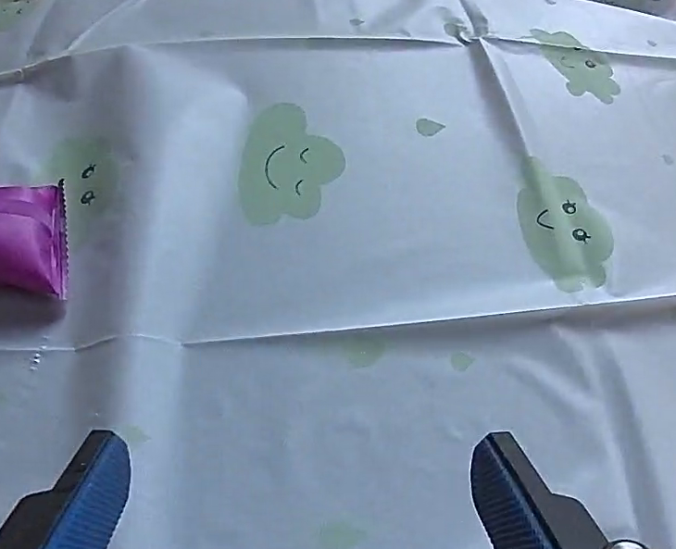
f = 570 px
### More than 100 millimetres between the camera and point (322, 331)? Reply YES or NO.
YES.

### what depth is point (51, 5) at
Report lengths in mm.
About 307 millimetres.

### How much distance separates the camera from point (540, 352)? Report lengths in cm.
About 20 centimetres.

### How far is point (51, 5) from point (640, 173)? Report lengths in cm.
About 36 centimetres.

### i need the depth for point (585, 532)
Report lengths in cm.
About 8 centimetres.

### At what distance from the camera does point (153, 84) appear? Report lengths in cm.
About 26 centimetres.

